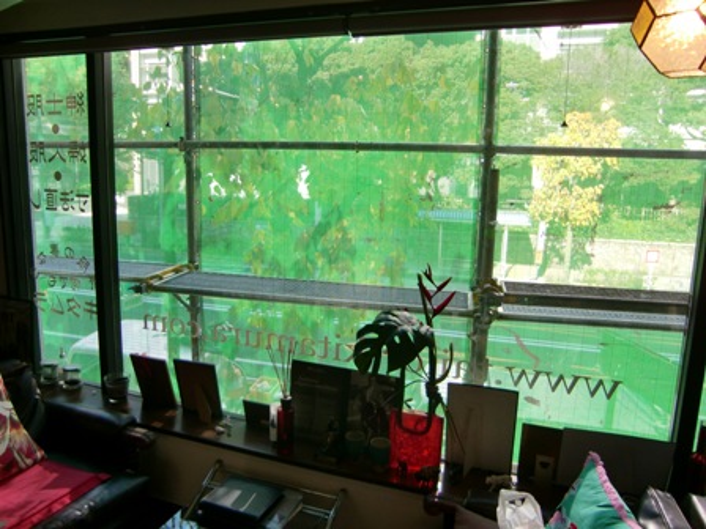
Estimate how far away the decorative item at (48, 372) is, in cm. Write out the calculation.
Edge pixels: (49, 362), (49, 385)
Real size ≈ 10.3 cm
Apparent size = 385 - 362 = 23 px
Focal length ≈ 570 px
Depth = focal length * real size / apparent size = 570 * 10.3 / 23 = 255.3 cm
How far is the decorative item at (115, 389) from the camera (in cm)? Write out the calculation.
Edge pixels: (115, 374), (115, 404)
Real size ≈ 12.7 cm
Apparent size = 404 - 374 = 30 px
Depth = focal length * real size / apparent size = 570 * 12.7 / 30 = 241.3 cm
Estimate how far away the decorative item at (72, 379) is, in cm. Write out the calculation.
Edge pixels: (71, 365), (71, 390)
Real size ≈ 10.8 cm
Apparent size = 390 - 365 = 25 px
Depth = focal length * real size / apparent size = 570 * 10.8 / 25 = 246.2 cm
